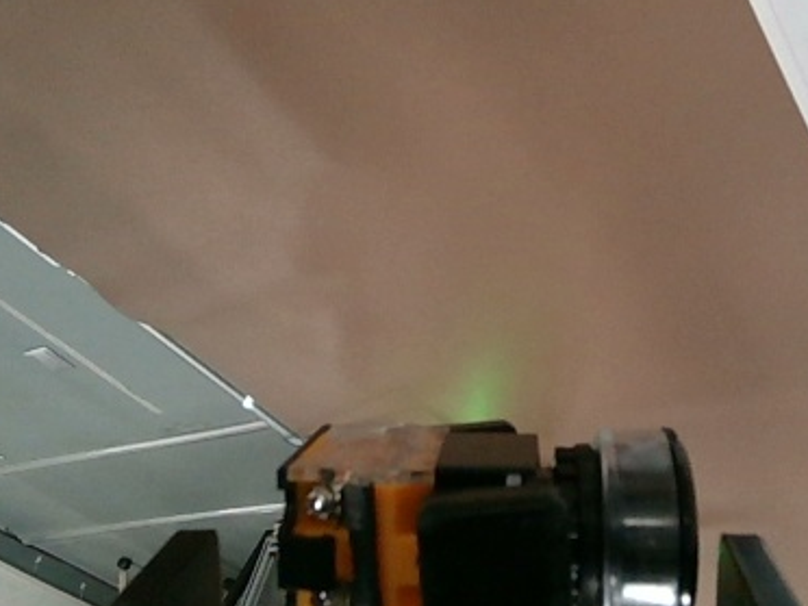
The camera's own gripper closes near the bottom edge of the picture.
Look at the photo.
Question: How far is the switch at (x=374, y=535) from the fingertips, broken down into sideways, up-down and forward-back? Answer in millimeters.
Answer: 22 mm to the left; 1 mm up; 20 mm forward.

